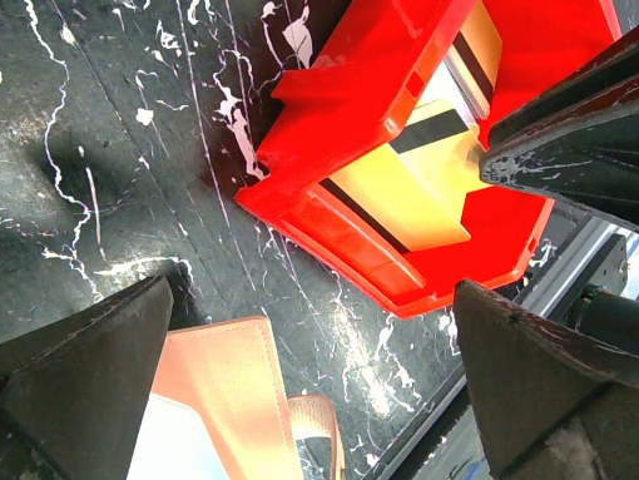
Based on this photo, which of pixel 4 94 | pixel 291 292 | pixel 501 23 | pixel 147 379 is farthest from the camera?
pixel 501 23

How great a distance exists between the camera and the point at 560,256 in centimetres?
43.2

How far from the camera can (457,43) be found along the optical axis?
0.773 feet

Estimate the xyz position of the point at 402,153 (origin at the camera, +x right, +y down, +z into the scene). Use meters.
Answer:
(0.034, -0.035, 0.198)

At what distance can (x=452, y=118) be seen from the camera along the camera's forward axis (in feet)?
0.64

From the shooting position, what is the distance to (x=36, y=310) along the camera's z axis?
173mm

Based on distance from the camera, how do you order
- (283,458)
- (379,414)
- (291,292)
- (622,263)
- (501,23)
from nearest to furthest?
(283,458) → (291,292) → (501,23) → (379,414) → (622,263)

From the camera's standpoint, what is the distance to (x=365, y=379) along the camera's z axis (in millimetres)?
297

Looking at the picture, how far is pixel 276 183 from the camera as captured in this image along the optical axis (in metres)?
0.18

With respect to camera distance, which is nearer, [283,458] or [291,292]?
[283,458]

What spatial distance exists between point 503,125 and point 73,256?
168mm

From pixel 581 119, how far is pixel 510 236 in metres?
0.09

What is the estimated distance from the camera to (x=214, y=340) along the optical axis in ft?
0.59

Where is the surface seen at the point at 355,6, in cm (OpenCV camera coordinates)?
(1.6, -10.7, 22.0)

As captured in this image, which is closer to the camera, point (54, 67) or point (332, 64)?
point (54, 67)

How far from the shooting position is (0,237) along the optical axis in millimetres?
161

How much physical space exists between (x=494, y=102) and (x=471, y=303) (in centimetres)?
17.8

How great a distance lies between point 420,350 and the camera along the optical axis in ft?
1.07

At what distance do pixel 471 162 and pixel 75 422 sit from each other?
0.18 meters

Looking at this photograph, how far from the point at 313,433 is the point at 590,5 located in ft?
0.77

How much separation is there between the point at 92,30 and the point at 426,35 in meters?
0.11

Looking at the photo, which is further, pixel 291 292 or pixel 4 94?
pixel 291 292

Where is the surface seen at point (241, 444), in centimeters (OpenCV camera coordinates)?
(-3.1, 8.2, 19.7)
